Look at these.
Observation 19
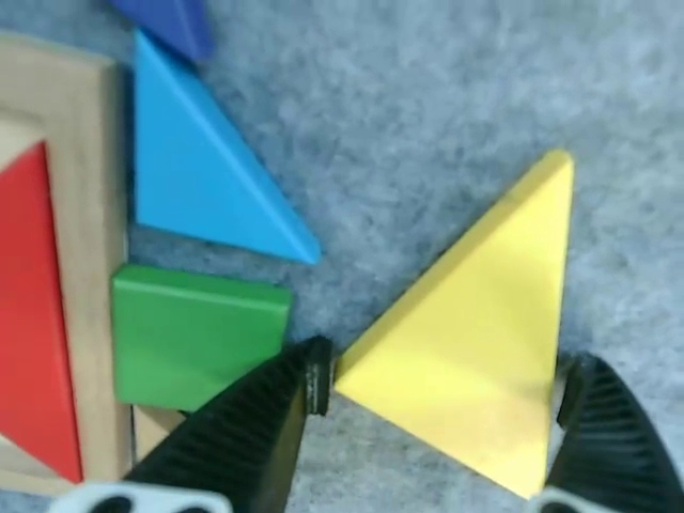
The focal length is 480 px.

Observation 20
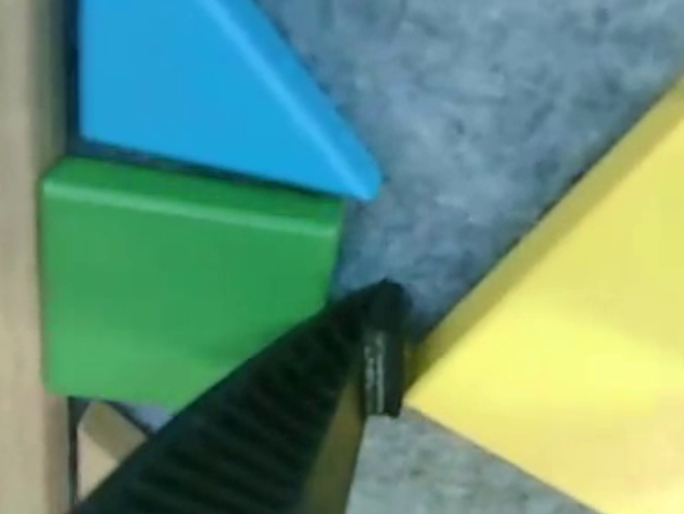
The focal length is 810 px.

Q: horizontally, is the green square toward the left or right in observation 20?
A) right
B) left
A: B
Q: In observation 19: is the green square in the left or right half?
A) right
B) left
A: B
